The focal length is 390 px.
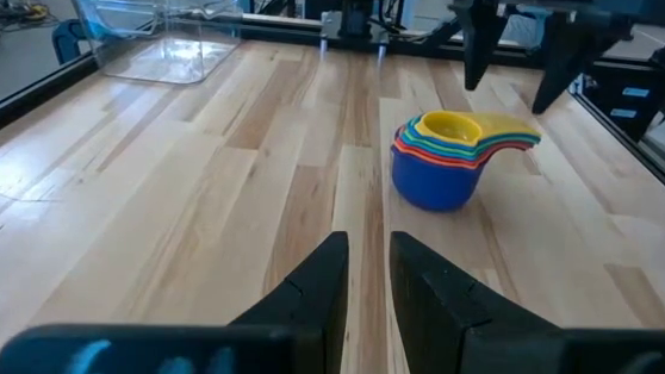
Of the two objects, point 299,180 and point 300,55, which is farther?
point 300,55

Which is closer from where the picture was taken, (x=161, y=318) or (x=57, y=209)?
(x=161, y=318)

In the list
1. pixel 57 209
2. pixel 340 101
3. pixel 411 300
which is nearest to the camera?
pixel 411 300

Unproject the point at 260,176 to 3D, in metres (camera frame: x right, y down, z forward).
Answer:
(-0.070, -0.010, 0.379)

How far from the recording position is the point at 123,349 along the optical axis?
0.036 metres

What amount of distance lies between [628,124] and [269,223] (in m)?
0.779

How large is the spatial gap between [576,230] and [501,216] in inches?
2.64

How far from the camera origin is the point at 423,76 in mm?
633

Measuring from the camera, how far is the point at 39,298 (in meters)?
0.254

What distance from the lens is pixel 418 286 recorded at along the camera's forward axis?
79 mm

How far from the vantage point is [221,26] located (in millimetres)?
627

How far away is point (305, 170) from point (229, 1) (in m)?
0.396

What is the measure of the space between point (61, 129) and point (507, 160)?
1.635ft

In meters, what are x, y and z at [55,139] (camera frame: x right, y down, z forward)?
(-0.290, -0.049, 0.405)

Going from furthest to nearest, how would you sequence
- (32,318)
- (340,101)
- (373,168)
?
(340,101), (373,168), (32,318)

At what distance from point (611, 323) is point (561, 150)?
0.256 metres

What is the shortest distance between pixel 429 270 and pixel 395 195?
29.2 cm

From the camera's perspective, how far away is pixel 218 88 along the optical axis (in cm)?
53.8

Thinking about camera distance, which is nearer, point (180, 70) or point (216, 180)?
point (216, 180)

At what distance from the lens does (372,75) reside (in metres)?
0.621

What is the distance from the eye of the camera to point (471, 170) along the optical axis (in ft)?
1.050

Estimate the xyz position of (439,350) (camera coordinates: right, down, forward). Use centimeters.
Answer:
(1.9, 3.0, 7.0)

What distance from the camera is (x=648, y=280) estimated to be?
302mm
